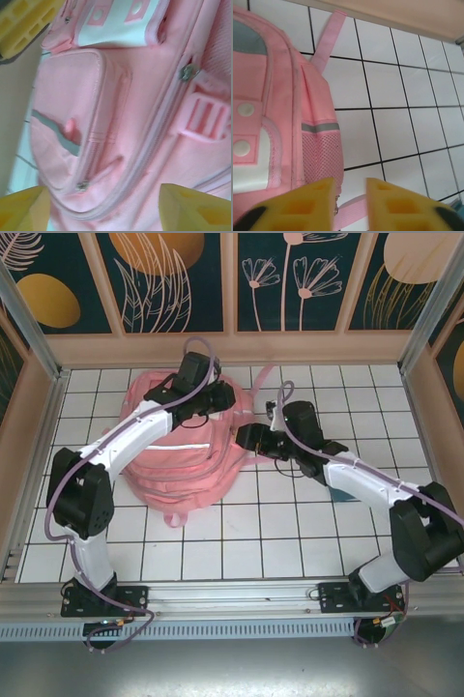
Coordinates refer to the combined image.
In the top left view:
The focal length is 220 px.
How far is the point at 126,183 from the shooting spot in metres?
0.173

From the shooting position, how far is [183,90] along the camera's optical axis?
0.554 ft

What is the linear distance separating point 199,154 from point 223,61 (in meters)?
0.071

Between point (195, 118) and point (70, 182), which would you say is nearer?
point (195, 118)

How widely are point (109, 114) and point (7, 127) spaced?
0.567 metres

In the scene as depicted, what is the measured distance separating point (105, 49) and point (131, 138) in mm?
110

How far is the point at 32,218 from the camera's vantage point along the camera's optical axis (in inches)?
2.83

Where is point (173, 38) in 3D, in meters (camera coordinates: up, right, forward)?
(0.063, 0.047, 0.182)

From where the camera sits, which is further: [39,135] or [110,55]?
[39,135]

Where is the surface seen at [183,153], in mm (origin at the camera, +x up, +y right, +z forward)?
(-28, 50, 165)

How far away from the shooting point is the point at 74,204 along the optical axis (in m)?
0.208

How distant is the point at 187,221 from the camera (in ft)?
0.216

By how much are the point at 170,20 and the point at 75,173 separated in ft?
0.511

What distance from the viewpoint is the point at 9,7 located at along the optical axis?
8.2cm

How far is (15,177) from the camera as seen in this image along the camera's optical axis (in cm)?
58.4

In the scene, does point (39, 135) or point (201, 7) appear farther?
point (39, 135)

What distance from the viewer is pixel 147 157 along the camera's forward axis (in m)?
0.168

